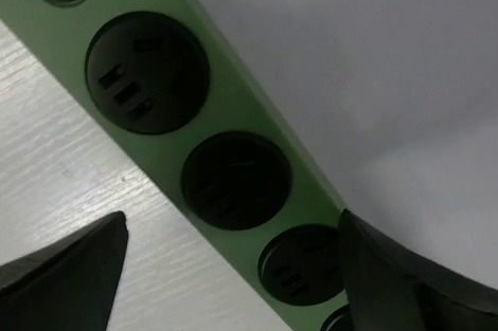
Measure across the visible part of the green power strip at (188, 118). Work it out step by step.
Actual span ≈ 4.6 cm
Edge pixels: (139, 165), (244, 67)
Span in pixels = √((244 - 139)² + (165 - 67)²) = 144 px
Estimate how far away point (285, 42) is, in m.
0.15
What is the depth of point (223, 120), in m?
0.13
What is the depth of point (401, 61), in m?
0.15
